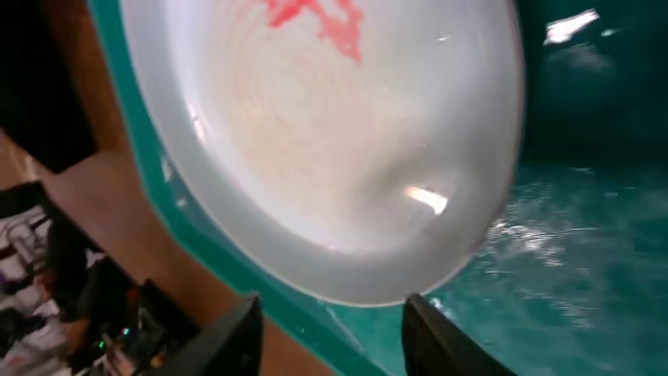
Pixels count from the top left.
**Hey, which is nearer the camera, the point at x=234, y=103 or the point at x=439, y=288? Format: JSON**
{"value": "point at x=439, y=288"}

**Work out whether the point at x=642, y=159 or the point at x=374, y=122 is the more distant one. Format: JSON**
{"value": "point at x=374, y=122"}

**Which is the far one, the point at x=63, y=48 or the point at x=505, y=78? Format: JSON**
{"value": "point at x=63, y=48"}

